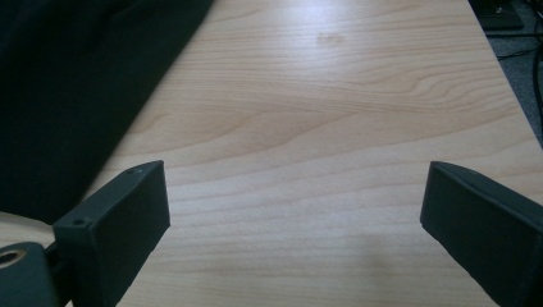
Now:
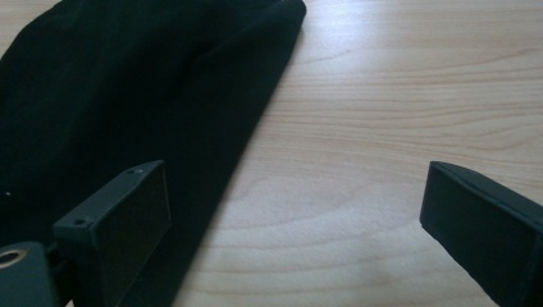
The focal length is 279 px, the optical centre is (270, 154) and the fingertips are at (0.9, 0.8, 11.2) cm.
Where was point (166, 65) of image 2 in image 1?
[84, 21]
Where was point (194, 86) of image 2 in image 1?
[111, 40]
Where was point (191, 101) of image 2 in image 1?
[108, 53]
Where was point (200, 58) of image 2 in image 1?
[117, 15]
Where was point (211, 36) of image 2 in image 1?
out of view
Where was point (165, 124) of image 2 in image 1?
[82, 73]
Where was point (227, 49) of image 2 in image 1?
[143, 8]
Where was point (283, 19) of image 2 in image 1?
out of view
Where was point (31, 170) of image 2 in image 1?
out of view
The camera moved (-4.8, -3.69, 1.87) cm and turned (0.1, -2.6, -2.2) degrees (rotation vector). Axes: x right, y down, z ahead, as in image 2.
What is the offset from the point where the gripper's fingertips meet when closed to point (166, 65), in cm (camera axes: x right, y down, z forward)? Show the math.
Same point in image 1: (84, 21)
Lens distortion: small
Corrected for the turn = (84, 21) rotated by (-0.1, 2.6, 2.2) degrees = (107, 19)
Parallax in x = 107 - 166 = -59 px
Pixels from centre = 107 - 270 = -163 px
Depth = (focal length × move right - pixels from centre × move ahead) / parallax = (279 × (-4.8) - (-163) × 1.87) / (-59) = (-1339.2 - (-304.81)) / (-59) = -1034.39 / (-59) = 17.5 cm
Right of the camera = (x - centre x) × depth / focal length = (166 - 270) × 17.5 / 279 = -6.5 cm
Down from the camera = (y - centre y) × depth / focal length = (65 - 154) × 17.5 / 279 = -5.6 cm
Offset = (right, down, depth) - fingertips = (-6.5, -5.6, 17.5) - (0.9, 0.8, 11.2) = (-7.4, -6.4, 6.3) cm
Would closing now pinch that exact spot? no
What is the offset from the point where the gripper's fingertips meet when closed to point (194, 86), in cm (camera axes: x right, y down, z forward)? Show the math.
Same point in image 1: (111, 40)
Lens distortion: small
Corrected for the turn = (111, 40) rotated by (-0.1, 2.6, 2.2) degrees = (132, 38)
Parallax in x = 132 - 194 = -62 px
Pixels from centre = 132 - 270 = -138 px
Depth = (focal length × move right - pixels from centre × move ahead) / parallax = (279 × (-4.8) - (-138) × 1.87) / (-62) = (-1339.2 - (-258.06)) / (-62) = -1081.14 / (-62) = 17.4 cm
Right of the camera = (x - centre x) × depth / focal length = (194 - 270) × 17.4 / 279 = -4.7 cm
Down from the camera = (y - centre y) × depth / focal length = (86 - 154) × 17.4 / 279 = -4.2 cm
Offset = (right, down, depth) - fingertips = (-4.7, -4.2, 17.4) - (0.9, 0.8, 11.2) = (-5.6, -5.0, 6.2) cm
Would closing now pinch that exact spot? no
